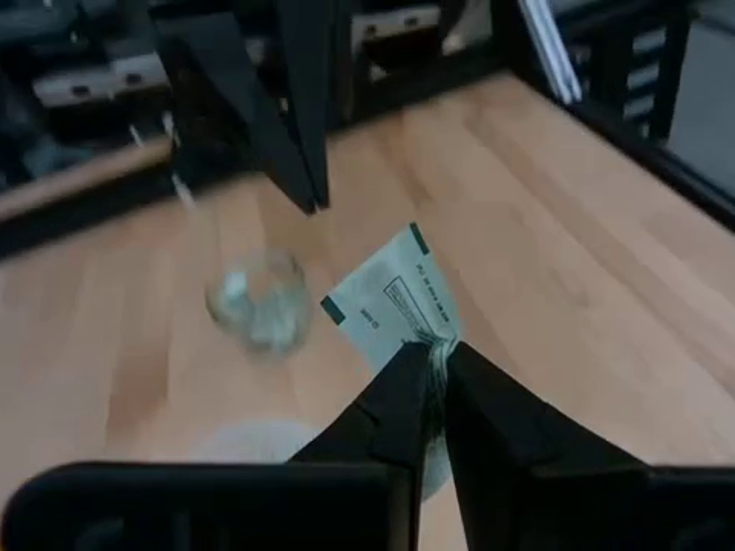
Does the smaller silvery cup measure less than 10 centimeters from side to side? Write 1 for yes and 0 for no.
1
